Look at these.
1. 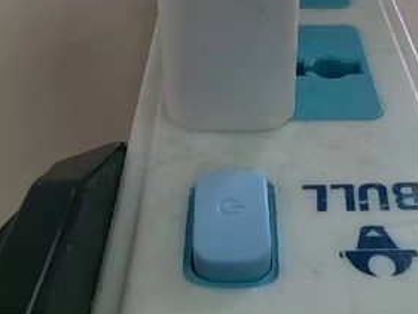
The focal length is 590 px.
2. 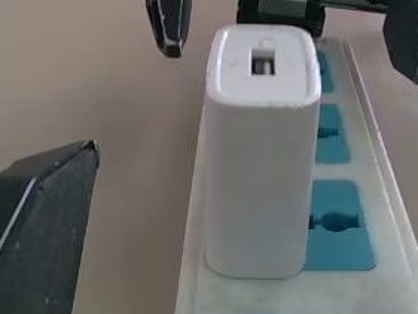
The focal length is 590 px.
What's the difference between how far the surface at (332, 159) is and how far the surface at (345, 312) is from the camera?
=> around 4.1 centimeters
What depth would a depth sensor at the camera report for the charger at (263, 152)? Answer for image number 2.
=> around 11.6 centimeters
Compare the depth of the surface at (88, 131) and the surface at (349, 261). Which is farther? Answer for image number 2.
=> the surface at (88, 131)
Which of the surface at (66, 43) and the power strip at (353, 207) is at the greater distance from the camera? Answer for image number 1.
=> the surface at (66, 43)
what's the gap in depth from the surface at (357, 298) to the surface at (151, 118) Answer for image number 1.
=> around 3.2 centimeters
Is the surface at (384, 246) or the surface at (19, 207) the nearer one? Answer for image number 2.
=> the surface at (19, 207)
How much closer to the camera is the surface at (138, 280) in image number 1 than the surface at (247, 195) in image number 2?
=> 4.3 centimeters
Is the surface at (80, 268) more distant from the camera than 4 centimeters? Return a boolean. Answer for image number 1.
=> true
